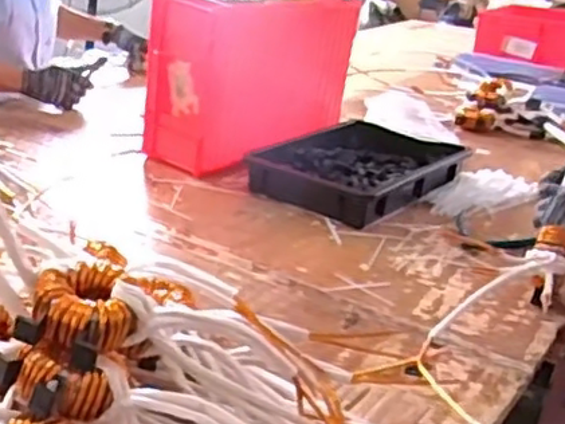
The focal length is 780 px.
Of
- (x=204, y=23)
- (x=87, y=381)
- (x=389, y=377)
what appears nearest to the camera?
(x=87, y=381)

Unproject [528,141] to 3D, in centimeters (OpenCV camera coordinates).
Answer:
(50.2, -14.5, 169.5)

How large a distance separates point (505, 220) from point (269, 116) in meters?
0.422

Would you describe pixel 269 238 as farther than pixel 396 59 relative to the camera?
No

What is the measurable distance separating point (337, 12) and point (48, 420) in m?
1.078

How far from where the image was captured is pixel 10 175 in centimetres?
117.6

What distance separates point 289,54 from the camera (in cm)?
137.2

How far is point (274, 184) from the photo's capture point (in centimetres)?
123.9

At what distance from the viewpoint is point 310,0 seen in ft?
4.501

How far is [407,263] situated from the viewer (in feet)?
3.577

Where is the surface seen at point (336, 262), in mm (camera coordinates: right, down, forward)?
(69, 67, 1053)

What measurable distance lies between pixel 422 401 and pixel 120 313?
1.187 feet

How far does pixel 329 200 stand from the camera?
1205 mm

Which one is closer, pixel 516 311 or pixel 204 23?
pixel 516 311

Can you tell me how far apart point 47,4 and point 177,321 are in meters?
1.315

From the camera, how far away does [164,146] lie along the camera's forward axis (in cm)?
132.9

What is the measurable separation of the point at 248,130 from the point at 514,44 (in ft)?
4.354

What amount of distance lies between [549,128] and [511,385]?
97.6cm

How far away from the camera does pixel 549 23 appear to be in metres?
2.340

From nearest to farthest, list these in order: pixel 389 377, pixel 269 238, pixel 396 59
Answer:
pixel 389 377, pixel 269 238, pixel 396 59

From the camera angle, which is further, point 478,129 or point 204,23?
point 478,129

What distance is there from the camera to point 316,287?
0.978m

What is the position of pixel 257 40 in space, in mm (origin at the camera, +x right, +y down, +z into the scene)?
(-44, -284, 1308)
